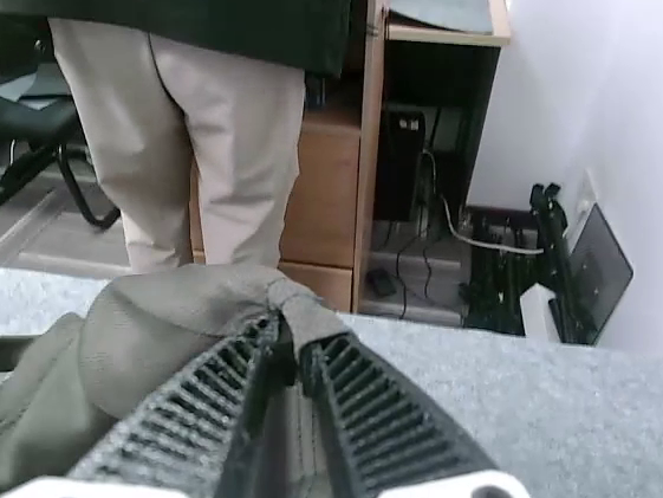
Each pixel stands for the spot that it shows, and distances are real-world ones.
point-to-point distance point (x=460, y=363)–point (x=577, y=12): 927 millimeters.
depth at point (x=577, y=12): 1108 millimeters.
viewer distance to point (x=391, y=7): 1204 millimeters.
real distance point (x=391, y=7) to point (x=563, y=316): 764 millimeters.
